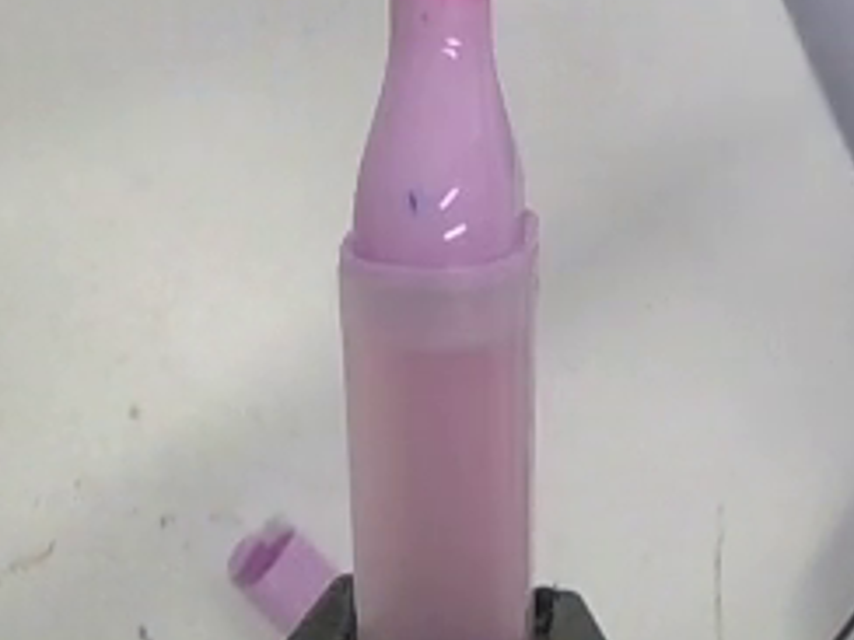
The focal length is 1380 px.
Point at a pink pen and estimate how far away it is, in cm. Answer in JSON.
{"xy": [442, 372], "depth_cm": 9.9}
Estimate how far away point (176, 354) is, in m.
0.40
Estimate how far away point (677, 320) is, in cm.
56.9
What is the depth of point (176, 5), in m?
0.42
